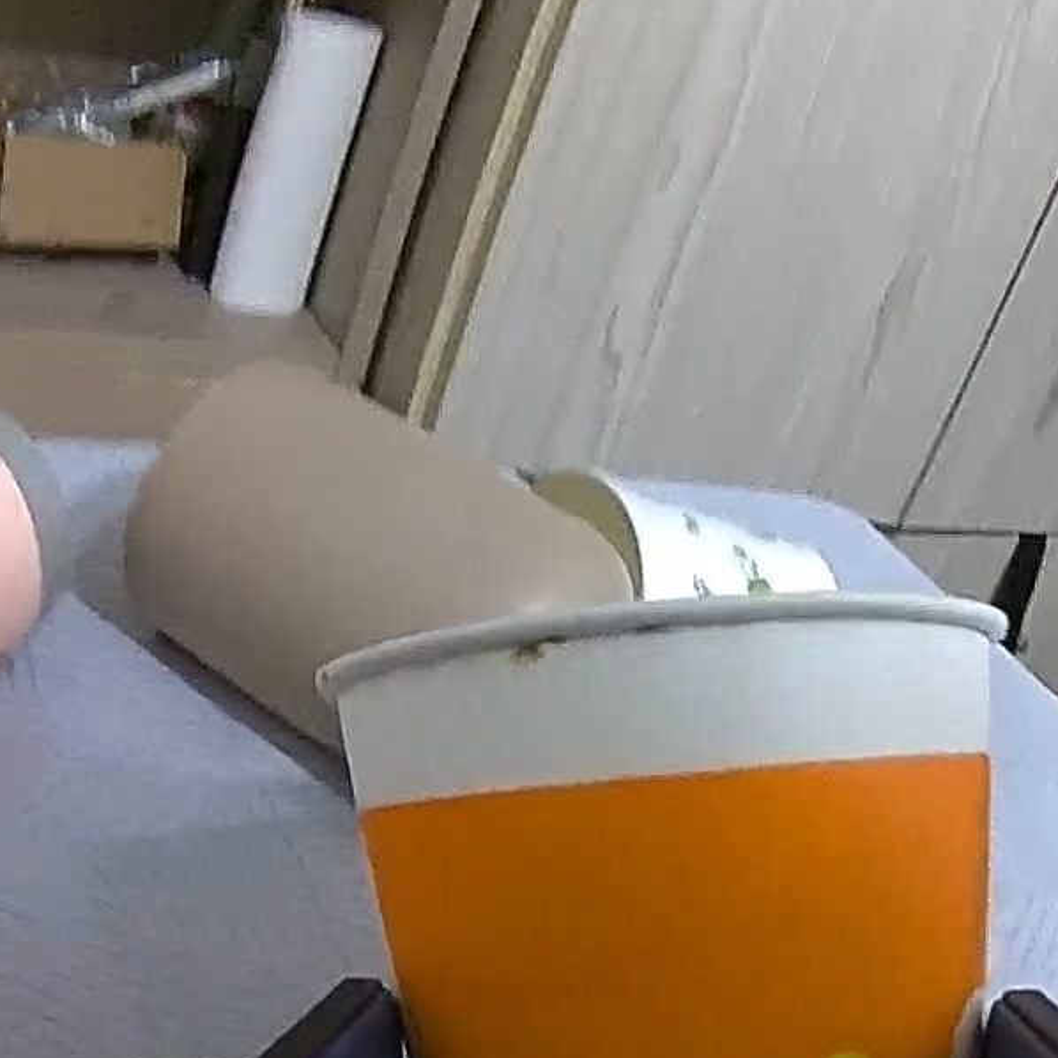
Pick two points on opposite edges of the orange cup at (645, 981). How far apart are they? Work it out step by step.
Actual size ≈ 6.0 cm
Endpoints: (396, 976), (981, 988)
Apparent size = √((981 − 396)² + (988 − 976)²) = 585 px
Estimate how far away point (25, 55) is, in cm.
73.2
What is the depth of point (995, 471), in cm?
97.7
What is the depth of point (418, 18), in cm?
64.6
